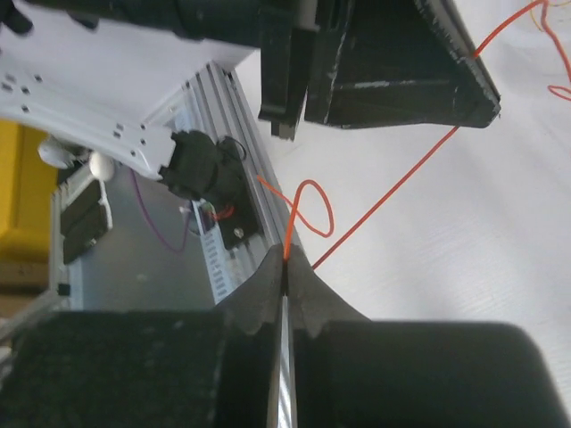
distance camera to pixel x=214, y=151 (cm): 47.8
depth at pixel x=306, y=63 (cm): 13.0
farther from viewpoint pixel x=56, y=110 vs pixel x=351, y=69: pixel x=56, y=110
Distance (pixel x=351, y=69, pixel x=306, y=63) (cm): 2.2
